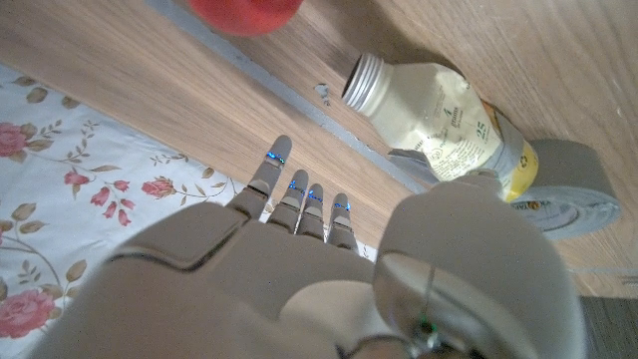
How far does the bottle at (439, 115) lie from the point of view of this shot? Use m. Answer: 0.144 m from the camera.
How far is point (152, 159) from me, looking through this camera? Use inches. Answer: That's 14.4 in.
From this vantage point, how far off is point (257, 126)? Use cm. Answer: Roughly 27.7 cm from the viewpoint.
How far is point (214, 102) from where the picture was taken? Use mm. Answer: Roughly 259 mm.
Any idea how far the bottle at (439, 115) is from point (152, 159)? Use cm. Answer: roughly 41.4 cm
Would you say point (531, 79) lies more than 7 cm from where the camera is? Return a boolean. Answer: true
